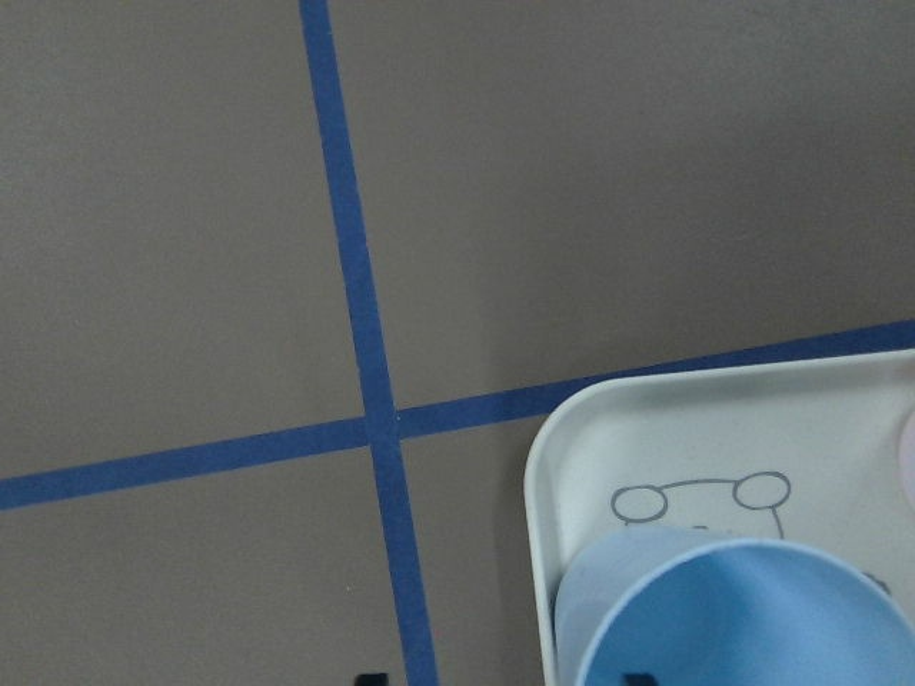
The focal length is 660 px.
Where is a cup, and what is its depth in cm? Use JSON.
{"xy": [665, 606], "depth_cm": 21.0}
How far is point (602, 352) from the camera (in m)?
0.223
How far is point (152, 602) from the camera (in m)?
0.211
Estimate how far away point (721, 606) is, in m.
0.208
